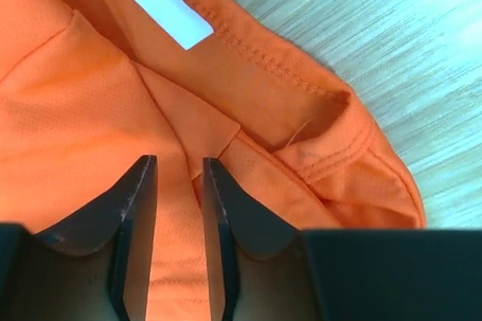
1. hmm, the orange t-shirt at (10,79)... left of my hand or right?
left
2. sideways move needed to align with the small white scrap at (186,27)? (Unit: centimeters)
0.3 to the right
3. How far should I advance the hand so its fingertips are level with the orange t-shirt at (10,79)? (Unit: centimeters) Digits only.
3.1
